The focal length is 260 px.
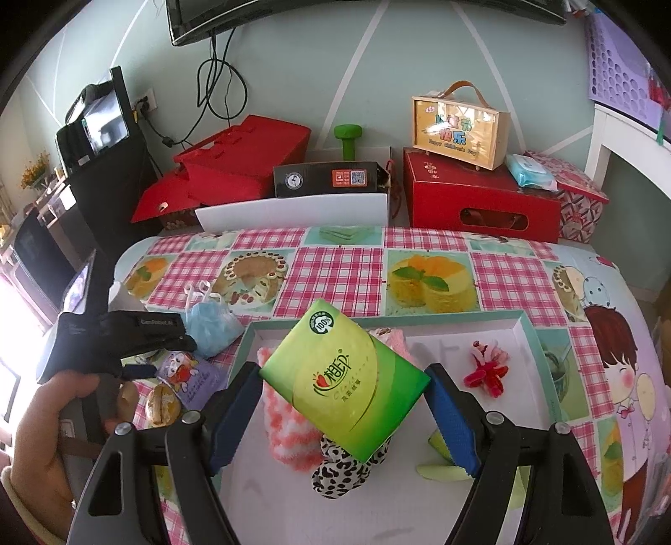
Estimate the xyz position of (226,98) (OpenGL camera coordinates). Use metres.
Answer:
(-0.329, 0.571, -0.527)

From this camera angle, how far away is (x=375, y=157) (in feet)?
2.012

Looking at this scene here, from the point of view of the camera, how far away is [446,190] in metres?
0.406

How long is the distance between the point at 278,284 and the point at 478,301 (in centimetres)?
25.2

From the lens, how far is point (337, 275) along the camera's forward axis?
328 millimetres

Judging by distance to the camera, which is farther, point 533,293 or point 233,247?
point 233,247

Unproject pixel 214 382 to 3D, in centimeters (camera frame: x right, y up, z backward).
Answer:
(-13.0, -9.0, -23.3)

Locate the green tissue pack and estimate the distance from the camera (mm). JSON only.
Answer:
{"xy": [344, 384], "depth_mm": 94}

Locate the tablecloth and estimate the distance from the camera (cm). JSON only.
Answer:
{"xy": [336, 256], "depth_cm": 35.1}

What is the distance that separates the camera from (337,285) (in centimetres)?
31.7

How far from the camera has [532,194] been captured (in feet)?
1.216

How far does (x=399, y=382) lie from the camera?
0.093 m

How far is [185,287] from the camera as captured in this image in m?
0.352

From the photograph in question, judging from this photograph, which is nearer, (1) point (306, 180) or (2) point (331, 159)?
(1) point (306, 180)

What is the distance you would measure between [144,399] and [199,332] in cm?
11.9

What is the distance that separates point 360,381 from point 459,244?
1.034 feet

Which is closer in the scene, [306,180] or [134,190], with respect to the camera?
[306,180]

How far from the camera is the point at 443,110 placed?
0.403 m

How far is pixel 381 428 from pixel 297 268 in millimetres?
283
